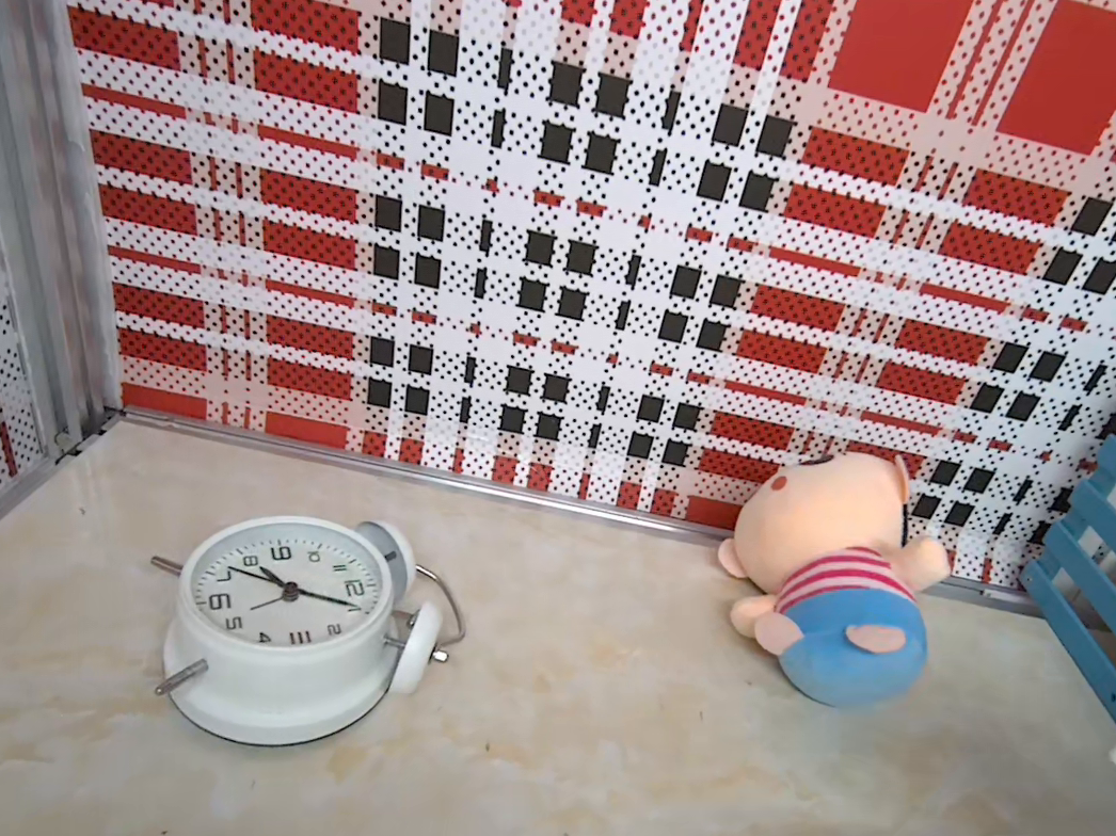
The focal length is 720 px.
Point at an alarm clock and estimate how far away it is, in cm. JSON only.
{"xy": [285, 654], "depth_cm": 32.7}
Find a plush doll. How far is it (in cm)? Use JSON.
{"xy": [818, 543], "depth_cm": 45.6}
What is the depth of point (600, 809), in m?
0.359
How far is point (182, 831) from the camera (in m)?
0.308
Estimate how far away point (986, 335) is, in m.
0.540
